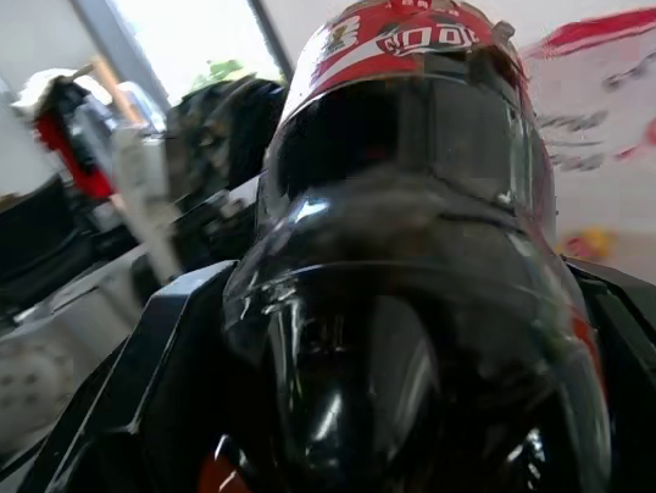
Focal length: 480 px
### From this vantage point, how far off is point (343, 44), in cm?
9.5 cm

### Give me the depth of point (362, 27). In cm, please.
9.7 cm

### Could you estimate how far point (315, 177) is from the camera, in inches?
3.1 in

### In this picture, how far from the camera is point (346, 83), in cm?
8.0 cm

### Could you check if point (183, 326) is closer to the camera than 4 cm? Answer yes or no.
no

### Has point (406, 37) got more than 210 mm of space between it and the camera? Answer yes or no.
no

